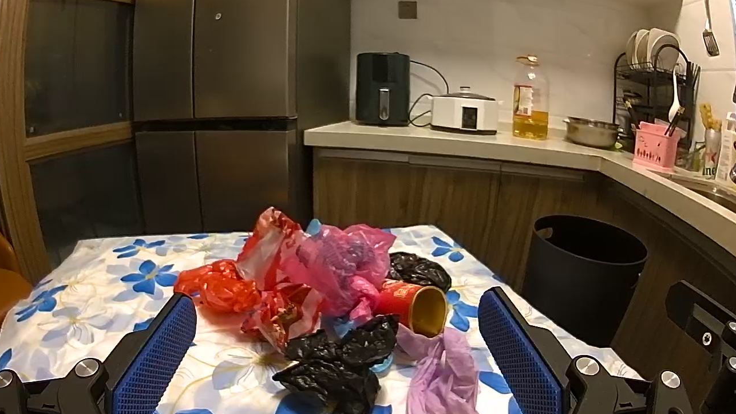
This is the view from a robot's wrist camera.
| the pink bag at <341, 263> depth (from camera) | 0.35 m |
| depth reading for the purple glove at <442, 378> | 0.28 m |
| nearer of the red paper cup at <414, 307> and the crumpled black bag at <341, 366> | The crumpled black bag |
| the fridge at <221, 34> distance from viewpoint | 0.99 m |
